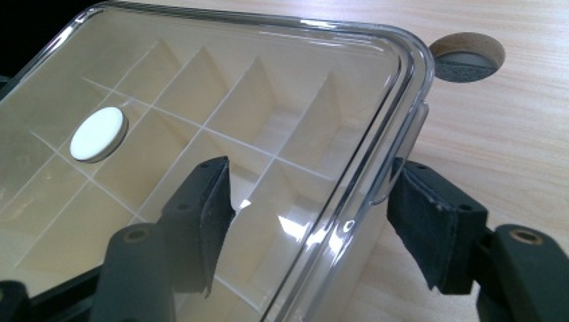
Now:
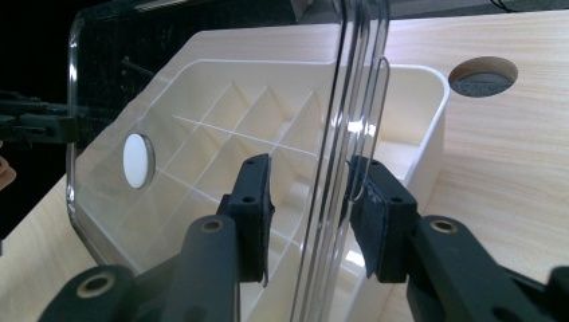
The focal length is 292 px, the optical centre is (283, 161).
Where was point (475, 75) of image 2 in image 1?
[454, 55]
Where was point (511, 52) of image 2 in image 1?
[499, 30]
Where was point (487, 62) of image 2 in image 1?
[470, 40]
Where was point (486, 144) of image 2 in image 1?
[463, 142]
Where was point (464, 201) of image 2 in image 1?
hidden
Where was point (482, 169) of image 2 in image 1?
[456, 174]
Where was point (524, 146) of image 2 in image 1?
[507, 149]
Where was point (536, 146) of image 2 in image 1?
[521, 150]
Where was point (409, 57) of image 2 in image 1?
hidden
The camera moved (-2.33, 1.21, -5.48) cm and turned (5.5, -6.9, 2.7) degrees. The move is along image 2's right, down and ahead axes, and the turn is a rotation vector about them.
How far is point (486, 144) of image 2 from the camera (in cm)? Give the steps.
Match in image 1: (463, 142)
Lens distortion: small
Corrected for the turn = (463, 142) rotated by (-5.5, 6.9, -2.7) degrees = (514, 160)
Shift in x = 514 - 486 = 28 px
Pixels from centre = 514 - 283 = 231 px
Depth = (focal length · move right - pixels from centre · move ahead) / shift = (292 · (-2.33) - 231 · (-5.48)) / 28 = (-680.36 - (-1265.88)) / 28 = 585.52 / 28 = 20.9 cm
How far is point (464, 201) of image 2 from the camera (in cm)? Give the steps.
Match in image 1: hidden, so can't triangulate
Estimated depth ≈ 19.9 cm
